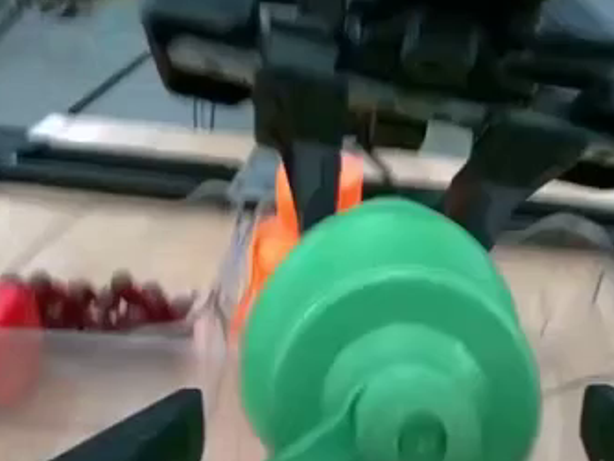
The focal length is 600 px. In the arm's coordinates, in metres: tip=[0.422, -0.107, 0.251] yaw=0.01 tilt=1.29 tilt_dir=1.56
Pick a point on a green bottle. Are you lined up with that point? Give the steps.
Green bottle: pixel (389, 373)
Going straight down, the gripper lands at: (394, 406)
Error right in the picture ≈ -0.001 m
Error up in the picture ≈ 0.006 m
Picture right, in the arm's axes = (cos(yaw), sin(yaw)) = (cos(0.01), sin(0.01)) = (1.000, 0.010)
Picture up, in the arm's axes = (-sin(yaw), cos(yaw)) = (-0.010, 1.000)
Move = error right × picture right + error up × picture up = -0.001 × (1.000, 0.010) + 0.006 × (-0.010, 1.000) = (-0.001, 0.006) m
Goal = tip + move = (0.422, -0.107) + (-0.001, 0.006) = (0.421, -0.101) m
Length of the move = √((-0.001)² + 0.006²) = 0.006 m
Lined up (within 0.02 m)? 0.006 < 0.02, so yes
